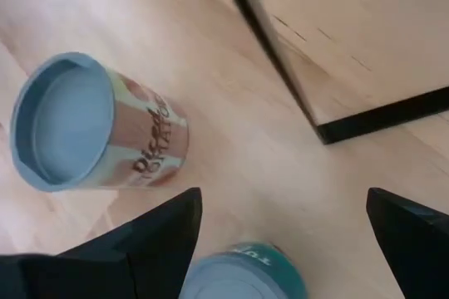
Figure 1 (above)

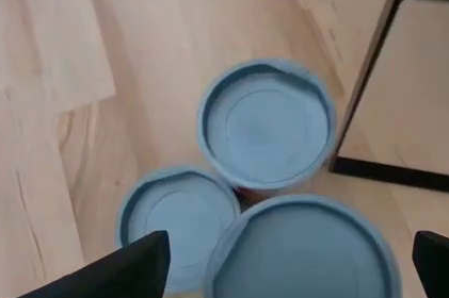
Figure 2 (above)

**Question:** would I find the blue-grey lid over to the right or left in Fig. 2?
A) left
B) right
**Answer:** B

